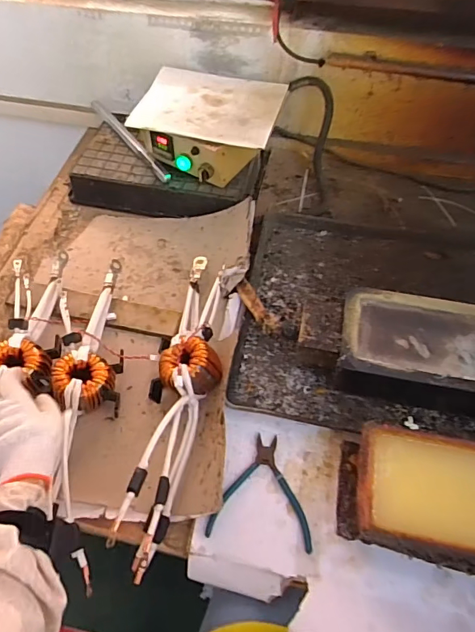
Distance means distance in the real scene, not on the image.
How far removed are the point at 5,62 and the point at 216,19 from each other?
1.741ft

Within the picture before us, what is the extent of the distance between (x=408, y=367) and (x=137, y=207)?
586mm

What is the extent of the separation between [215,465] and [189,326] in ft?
0.773

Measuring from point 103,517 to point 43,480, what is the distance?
15.4 centimetres

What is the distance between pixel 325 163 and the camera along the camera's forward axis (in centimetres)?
97.3

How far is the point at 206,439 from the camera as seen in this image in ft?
1.992

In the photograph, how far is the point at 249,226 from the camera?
0.760 metres

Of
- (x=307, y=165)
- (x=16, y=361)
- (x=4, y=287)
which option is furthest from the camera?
(x=307, y=165)

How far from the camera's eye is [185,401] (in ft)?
2.015

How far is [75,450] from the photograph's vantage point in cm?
63.2

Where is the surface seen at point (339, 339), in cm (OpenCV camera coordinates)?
(14.0, 3.3, 61.5)

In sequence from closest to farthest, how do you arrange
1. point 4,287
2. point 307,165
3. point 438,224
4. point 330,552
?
point 330,552 < point 4,287 < point 438,224 < point 307,165

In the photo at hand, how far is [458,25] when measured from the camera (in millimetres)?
778

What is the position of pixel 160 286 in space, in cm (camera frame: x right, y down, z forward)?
(-13.7, -5.2, 79.3)

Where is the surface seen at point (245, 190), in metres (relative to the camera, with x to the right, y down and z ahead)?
(0.015, -0.243, 0.866)

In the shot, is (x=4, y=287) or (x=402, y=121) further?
(x=402, y=121)

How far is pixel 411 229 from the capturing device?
34.17 inches

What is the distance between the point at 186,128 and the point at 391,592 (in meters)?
0.755

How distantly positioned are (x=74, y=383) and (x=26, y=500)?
0.682 feet

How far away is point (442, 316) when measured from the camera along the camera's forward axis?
2.090 feet

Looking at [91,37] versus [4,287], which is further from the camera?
[91,37]

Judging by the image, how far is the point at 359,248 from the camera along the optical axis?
2.734ft

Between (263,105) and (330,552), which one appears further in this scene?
(263,105)
